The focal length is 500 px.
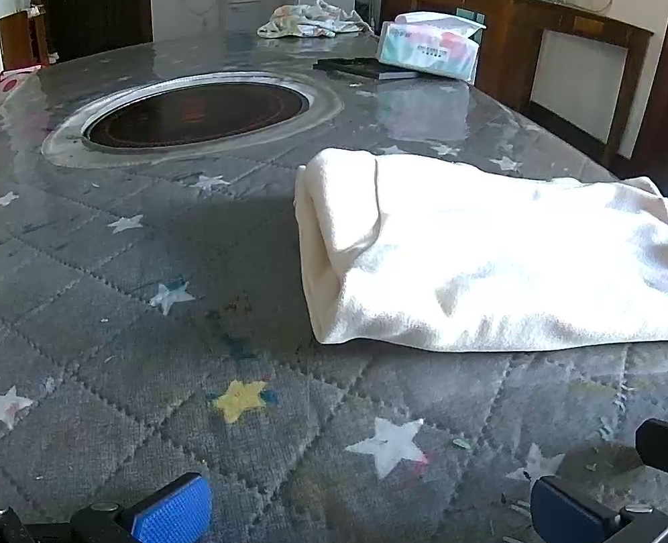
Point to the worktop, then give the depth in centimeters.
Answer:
[32, 303], 23.1 centimeters

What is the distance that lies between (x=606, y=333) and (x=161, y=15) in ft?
15.02

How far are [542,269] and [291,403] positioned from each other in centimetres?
12.9

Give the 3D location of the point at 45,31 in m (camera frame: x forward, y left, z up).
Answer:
(3.224, 2.342, 2.052)

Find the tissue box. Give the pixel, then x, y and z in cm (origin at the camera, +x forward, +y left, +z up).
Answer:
(426, 47), at (58.3, -11.0, 29.0)

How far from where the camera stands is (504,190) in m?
0.28

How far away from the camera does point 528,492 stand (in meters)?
0.15

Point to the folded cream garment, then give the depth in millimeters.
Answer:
(502, 262), 220 millimeters

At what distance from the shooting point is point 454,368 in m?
0.20

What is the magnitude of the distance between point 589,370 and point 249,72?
575 millimetres

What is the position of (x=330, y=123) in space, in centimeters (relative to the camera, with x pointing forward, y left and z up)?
(44.2, 0.4, 13.6)

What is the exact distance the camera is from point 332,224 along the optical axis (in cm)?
22.9

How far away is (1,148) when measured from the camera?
456mm

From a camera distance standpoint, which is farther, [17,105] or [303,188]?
[17,105]

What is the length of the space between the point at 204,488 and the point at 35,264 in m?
0.21

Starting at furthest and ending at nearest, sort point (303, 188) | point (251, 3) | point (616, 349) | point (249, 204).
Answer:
point (251, 3) → point (249, 204) → point (303, 188) → point (616, 349)

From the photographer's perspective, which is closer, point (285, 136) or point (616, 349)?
point (616, 349)

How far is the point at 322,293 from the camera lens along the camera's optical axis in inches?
8.58

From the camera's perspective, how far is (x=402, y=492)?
5.98 inches

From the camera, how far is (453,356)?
0.20 meters
